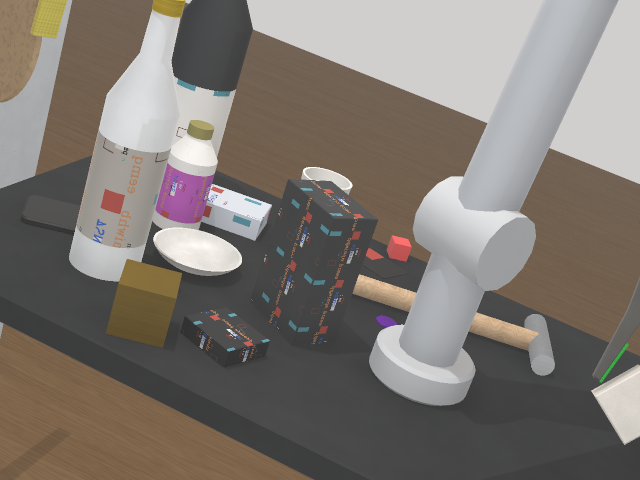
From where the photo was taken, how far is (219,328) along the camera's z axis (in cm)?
106.5

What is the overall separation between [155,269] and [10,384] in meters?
1.388

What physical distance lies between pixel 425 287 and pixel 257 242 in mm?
314

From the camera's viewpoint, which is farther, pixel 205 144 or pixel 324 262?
pixel 205 144

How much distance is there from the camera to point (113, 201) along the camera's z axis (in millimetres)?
1091

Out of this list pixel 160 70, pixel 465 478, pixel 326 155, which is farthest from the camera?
pixel 326 155

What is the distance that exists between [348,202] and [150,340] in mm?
250

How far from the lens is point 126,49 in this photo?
491.0cm

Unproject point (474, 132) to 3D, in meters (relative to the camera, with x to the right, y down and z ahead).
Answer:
(0.785, -0.546, 5.445)

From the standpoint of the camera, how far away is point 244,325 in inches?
42.76

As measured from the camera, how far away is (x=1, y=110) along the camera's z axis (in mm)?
1488

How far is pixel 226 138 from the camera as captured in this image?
4.208 meters

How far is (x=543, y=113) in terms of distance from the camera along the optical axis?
1.000 m

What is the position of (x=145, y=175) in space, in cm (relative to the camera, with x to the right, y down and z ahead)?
(-17.7, -6.5, 108.7)

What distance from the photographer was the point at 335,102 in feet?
16.949

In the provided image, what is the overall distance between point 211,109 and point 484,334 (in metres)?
0.432

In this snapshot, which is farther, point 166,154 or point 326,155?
point 326,155
